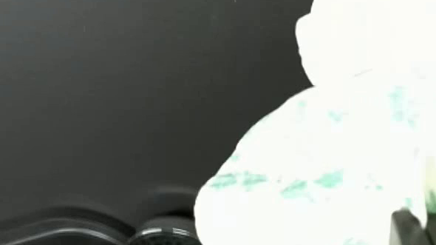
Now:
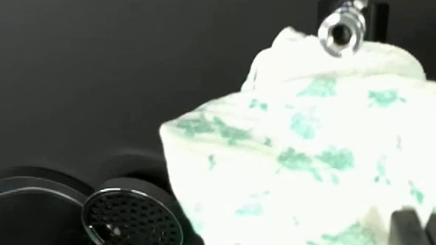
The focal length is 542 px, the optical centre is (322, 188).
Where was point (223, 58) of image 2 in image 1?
[272, 91]
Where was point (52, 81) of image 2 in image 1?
[92, 119]
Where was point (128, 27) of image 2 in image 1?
[173, 62]
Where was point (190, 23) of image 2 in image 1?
[238, 56]
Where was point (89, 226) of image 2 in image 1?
out of view
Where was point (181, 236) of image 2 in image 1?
out of view
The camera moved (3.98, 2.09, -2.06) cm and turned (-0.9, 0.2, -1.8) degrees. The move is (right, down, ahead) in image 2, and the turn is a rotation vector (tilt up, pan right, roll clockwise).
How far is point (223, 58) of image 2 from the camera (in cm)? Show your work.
Same point in image 1: (272, 91)
Lens distortion: small
With the camera's turn undone = (272, 91) rotated by (0.9, -0.2, 1.8) degrees = (273, 81)
Parallax in x = 273 - 223 = 50 px
Pixels from centre = 273 - 322 = -49 px
Depth = (focal length × move right - pixels from centre × move ahead) / parallax = (542 × 3.98 - (-49) × (-2.06)) / 50 = (2157.16 - 100.94) / 50 = 2056.22 / 50 = 41.1 cm
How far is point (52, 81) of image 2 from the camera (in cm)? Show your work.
Same point in image 1: (92, 119)
Lens distortion: small
With the camera's turn undone = (92, 119) rotated by (0.9, -0.2, 1.8) degrees = (92, 103)
Parallax in x = 92 - 52 = 40 px
Pixels from centre = 92 - 322 = -230 px
Depth = (focal length × move right - pixels from centre × move ahead) / parallax = (542 × 3.98 - (-230) × (-2.06)) / 40 = (2157.16 - 473.8) / 40 = 1683.36 / 40 = 42.1 cm
